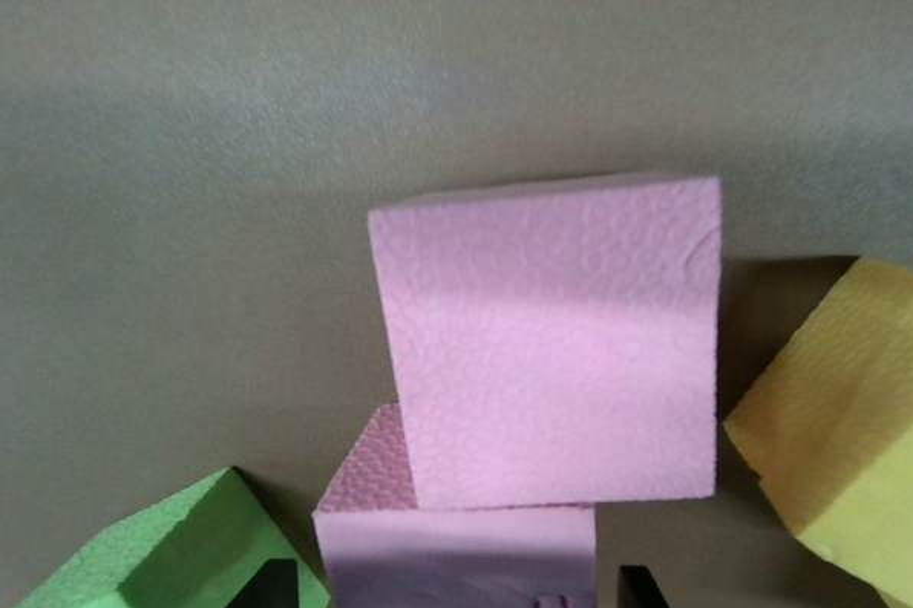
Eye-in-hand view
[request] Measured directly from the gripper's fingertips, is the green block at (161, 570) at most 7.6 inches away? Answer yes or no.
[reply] Yes
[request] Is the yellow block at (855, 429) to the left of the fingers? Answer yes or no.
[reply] No
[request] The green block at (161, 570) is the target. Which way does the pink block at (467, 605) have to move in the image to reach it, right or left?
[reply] Left
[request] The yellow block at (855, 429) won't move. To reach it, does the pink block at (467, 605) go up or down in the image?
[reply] Up
